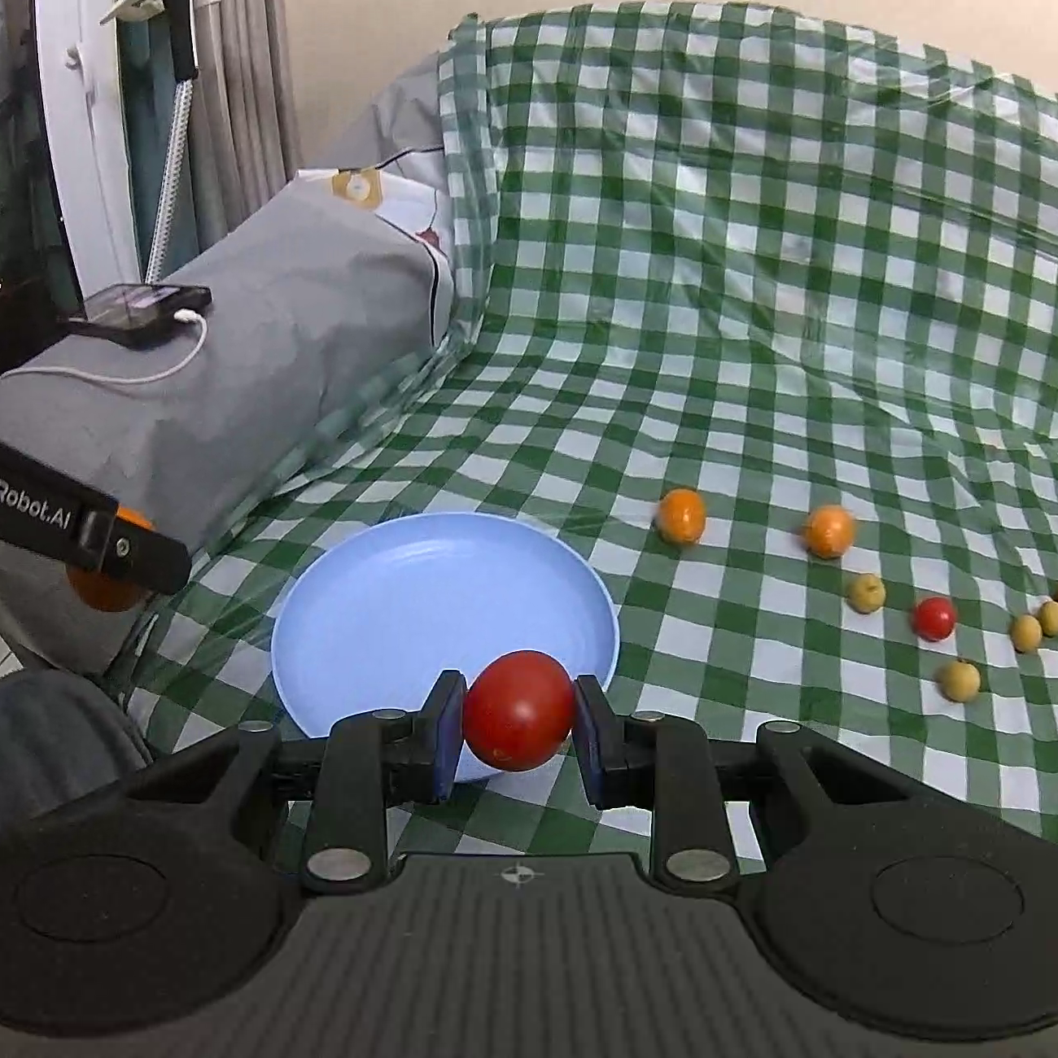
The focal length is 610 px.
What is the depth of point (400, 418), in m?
0.541
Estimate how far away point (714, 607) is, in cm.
38.5
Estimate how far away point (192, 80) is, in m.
0.547
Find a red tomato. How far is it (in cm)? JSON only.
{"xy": [518, 710], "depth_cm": 12.9}
